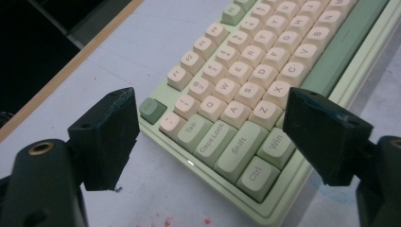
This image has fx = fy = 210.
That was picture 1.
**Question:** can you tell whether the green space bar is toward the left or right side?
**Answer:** Right

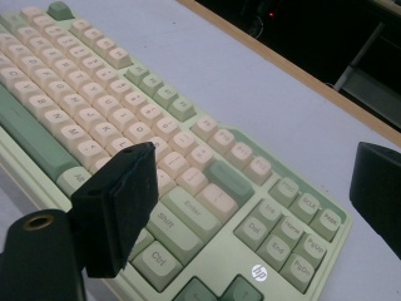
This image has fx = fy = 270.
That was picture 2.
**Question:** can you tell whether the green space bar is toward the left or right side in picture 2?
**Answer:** Left

